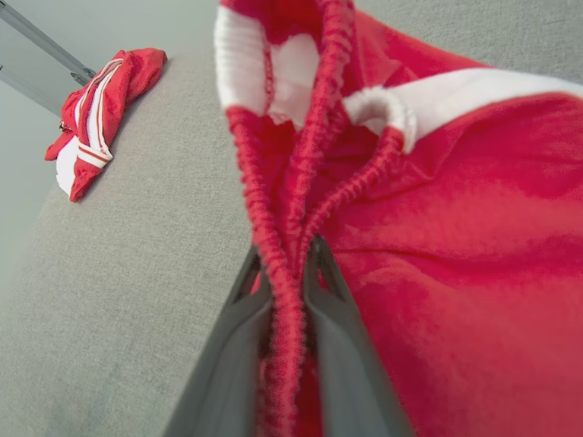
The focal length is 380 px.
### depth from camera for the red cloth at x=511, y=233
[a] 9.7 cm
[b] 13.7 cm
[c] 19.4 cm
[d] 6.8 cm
b

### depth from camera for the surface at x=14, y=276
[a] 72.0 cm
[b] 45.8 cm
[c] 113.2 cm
b

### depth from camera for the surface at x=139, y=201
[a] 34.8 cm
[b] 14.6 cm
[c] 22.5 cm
a

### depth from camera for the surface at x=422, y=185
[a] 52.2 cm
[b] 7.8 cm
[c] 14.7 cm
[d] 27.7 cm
c

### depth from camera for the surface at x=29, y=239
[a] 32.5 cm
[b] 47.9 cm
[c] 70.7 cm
b

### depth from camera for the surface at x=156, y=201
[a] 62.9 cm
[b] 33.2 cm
b

